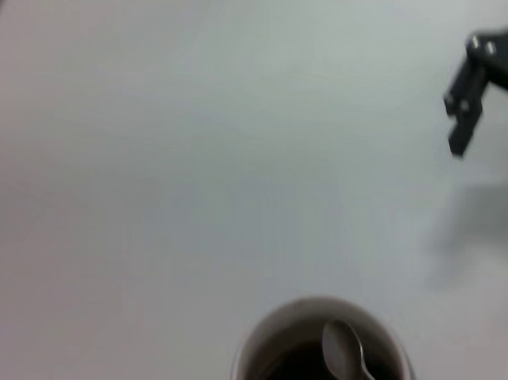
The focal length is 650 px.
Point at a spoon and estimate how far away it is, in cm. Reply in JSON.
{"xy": [341, 345], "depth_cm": 31.9}
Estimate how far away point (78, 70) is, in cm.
59.1
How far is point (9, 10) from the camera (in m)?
0.67
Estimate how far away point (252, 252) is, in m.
0.43
